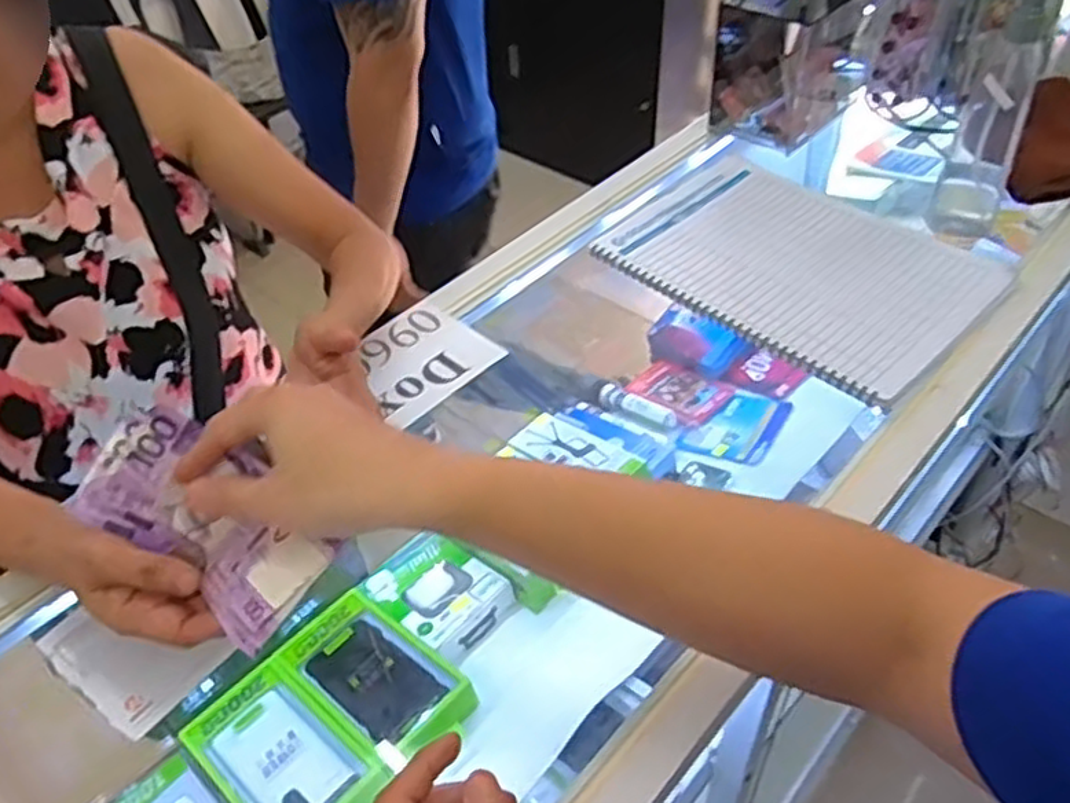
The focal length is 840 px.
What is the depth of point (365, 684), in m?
0.739
